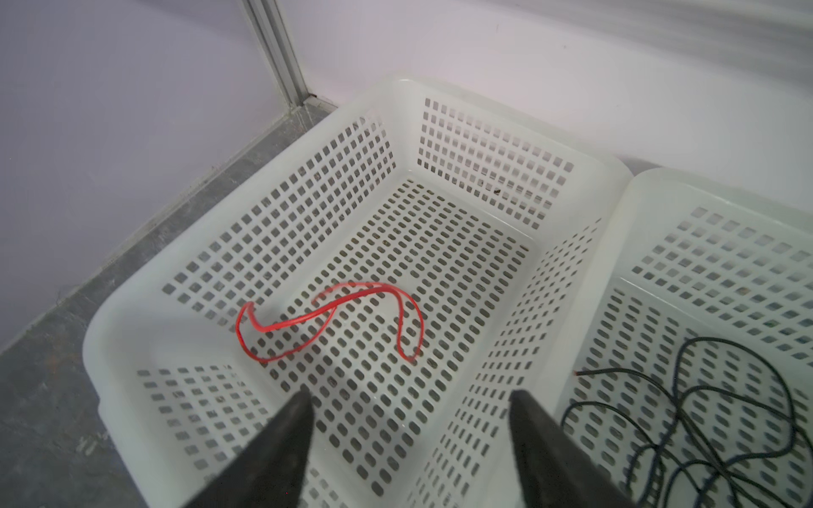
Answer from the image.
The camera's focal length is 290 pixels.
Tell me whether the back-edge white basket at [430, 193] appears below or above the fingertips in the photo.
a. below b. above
b
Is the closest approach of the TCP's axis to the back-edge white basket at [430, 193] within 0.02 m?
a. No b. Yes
a
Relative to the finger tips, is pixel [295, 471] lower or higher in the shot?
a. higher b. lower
b
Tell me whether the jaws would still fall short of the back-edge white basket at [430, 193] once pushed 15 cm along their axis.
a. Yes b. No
a
